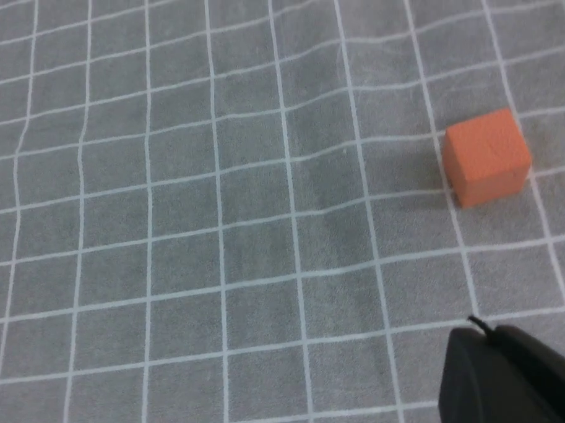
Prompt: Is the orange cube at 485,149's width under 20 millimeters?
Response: no

